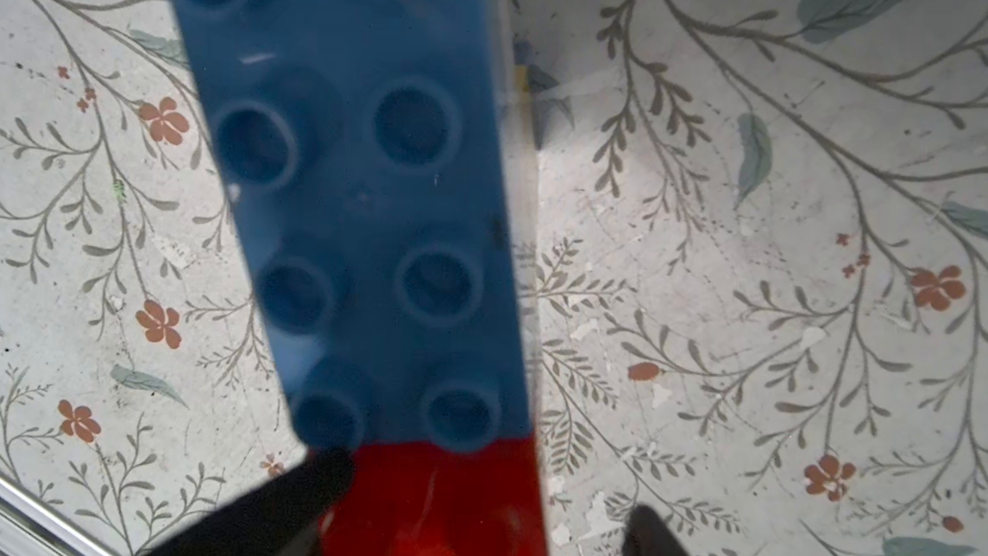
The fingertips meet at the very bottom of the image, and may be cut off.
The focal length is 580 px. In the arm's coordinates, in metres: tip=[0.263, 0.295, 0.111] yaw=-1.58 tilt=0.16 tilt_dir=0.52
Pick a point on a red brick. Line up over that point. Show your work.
Red brick: pixel (445, 543)
Going straight down, the gripper lands at: (489, 537)
Error right in the picture ~ -0.005 m
Error up in the picture ~ 0.013 m
Picture right, in the arm's axes = (cos(yaw), sin(yaw)) = (cos(-1.58), sin(-1.58)) = (-0.009, -1.000)
Picture up, in the arm's axes = (-sin(yaw), cos(yaw)) = (1.000, -0.009)
Move = error right * picture right + error up * picture up = -0.005 * (-0.009, -1.000) + 0.013 * (1.000, -0.009) = (0.013, 0.005) m
New position = tip + move = (0.263, 0.295) + (0.013, 0.005) = (0.276, 0.300) m
Distance to move = sqrt(0.013**2 + 0.005**2) = 0.014 m
Lined up before moving (within 0.02 m)? 0.014 < 0.02, so yes
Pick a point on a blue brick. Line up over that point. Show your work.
Blue brick: pixel (365, 129)
Going straight down, the gripper lands at: (489, 537)
Error right in the picture ~ -0.012 m
Error up in the picture ~ 0.067 m
Picture right, in the arm's axes = (cos(yaw), sin(yaw)) = (cos(-1.58), sin(-1.58)) = (-0.009, -1.000)
Picture up, in the arm's axes = (-sin(yaw), cos(yaw)) = (1.000, -0.009)
Move = error right * picture right + error up * picture up = -0.012 * (-0.009, -1.000) + 0.067 * (1.000, -0.009) = (0.067, 0.011) m
New position = tip + move = (0.263, 0.295) + (0.067, 0.011) = (0.330, 0.306) m
Distance to move = sqrt(0.067**2 + 0.011**2) = 0.068 m
Lined up before moving (within 0.02 m)? 0.068 >= 0.02, so no
